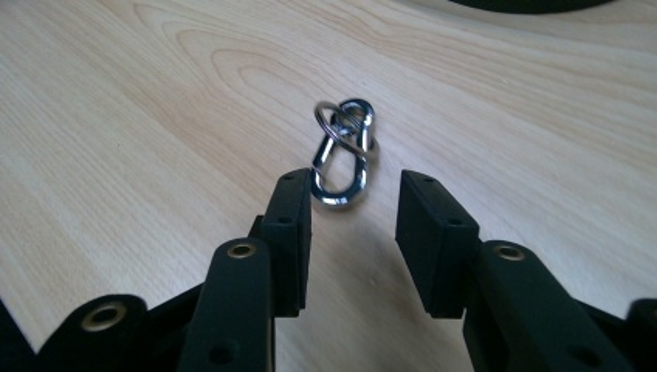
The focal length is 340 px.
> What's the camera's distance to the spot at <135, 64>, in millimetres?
179 millimetres.
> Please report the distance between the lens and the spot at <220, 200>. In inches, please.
5.3 inches.
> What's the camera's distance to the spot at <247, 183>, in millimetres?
137 millimetres.
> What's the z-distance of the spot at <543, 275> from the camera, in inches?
2.4 inches.
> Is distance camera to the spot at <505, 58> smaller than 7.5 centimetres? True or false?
False.
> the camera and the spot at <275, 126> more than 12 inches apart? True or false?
False.
